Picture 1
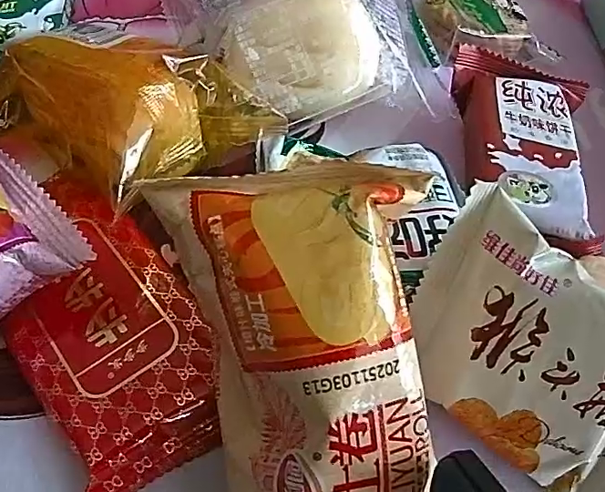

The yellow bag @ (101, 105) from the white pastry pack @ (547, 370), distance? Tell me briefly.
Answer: Close to 14.0 cm.
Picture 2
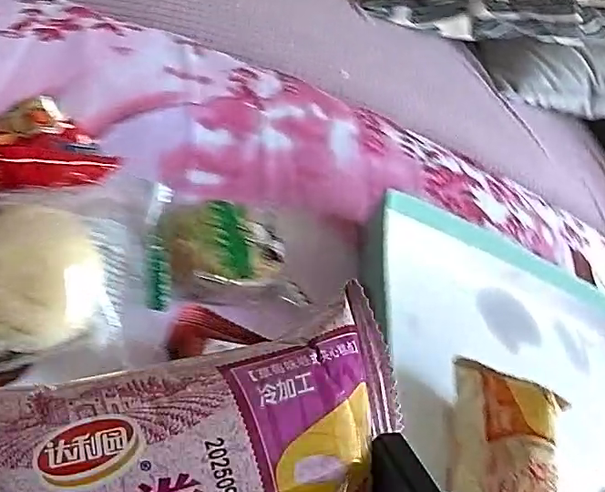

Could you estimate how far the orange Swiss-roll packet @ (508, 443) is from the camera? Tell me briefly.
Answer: It's about 22.4 cm away.
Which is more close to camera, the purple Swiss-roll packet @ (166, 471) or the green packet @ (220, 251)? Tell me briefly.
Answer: It looks like the purple Swiss-roll packet is nearer.
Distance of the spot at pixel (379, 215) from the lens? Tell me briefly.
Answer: Its depth is about 30.2 cm.
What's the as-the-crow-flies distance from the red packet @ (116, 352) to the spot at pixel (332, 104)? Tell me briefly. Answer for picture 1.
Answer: Close to 11.0 cm.
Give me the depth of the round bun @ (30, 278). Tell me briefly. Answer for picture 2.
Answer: It's about 17.5 cm away.
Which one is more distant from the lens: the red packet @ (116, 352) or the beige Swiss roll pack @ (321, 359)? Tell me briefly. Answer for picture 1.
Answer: The red packet is deeper.
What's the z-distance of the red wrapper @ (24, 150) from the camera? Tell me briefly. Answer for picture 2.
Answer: That's 19.7 cm.
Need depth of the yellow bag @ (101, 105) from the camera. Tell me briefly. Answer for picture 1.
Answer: Estimated at 15.0 cm.
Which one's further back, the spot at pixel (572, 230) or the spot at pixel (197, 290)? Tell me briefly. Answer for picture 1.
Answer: The spot at pixel (572, 230), I'd say.
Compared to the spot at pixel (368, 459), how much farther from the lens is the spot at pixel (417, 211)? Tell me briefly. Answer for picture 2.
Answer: Approximately 21.4 cm.
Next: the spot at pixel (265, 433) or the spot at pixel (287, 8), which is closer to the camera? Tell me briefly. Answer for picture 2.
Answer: The closer one is the spot at pixel (265, 433).
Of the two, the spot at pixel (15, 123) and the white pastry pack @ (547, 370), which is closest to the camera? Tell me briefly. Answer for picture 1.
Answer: Looks like the white pastry pack @ (547, 370).
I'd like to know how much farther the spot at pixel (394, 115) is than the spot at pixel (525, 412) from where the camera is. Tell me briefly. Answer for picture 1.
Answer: 8.0 cm behind.
